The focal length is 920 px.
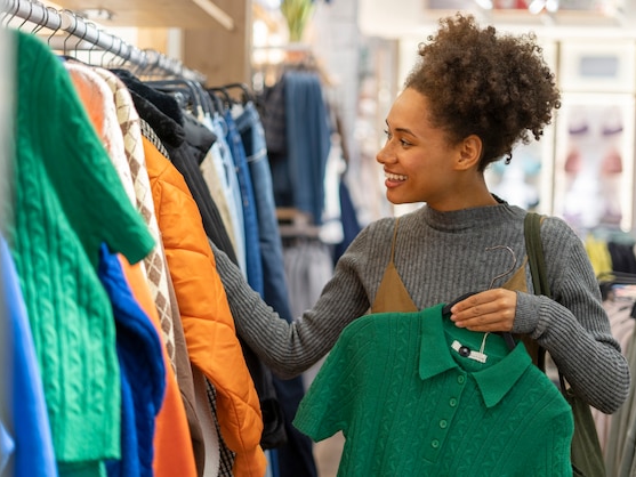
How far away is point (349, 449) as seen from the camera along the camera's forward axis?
1.76m

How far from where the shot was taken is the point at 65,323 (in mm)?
1044

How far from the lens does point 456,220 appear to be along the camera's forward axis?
1.86m

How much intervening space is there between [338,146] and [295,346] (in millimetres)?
3482

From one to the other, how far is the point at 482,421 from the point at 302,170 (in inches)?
106

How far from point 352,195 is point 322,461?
5.79 feet

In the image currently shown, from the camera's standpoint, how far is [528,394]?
1.66m

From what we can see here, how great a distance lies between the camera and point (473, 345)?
5.65 feet

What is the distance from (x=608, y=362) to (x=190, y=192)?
2.83 ft

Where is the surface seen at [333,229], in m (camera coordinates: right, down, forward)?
(0.08, -0.04, 4.55)

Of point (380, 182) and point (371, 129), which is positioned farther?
point (371, 129)

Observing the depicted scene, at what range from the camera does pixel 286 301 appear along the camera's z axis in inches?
104

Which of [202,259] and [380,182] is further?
[380,182]

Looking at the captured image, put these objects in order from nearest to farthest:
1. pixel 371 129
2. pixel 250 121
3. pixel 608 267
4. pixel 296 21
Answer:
1. pixel 250 121
2. pixel 608 267
3. pixel 296 21
4. pixel 371 129

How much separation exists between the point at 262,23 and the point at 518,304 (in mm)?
3945

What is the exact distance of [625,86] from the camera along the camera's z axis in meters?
7.22

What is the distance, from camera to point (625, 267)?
436cm

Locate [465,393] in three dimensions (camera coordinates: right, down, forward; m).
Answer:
(0.27, 0.28, 1.69)

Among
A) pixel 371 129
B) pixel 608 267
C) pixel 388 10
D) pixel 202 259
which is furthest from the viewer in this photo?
pixel 371 129

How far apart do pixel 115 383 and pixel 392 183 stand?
921mm

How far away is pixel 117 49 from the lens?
2.01 meters

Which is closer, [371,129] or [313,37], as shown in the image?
[313,37]

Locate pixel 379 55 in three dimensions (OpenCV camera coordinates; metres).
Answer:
(0.51, -1.52, 7.63)
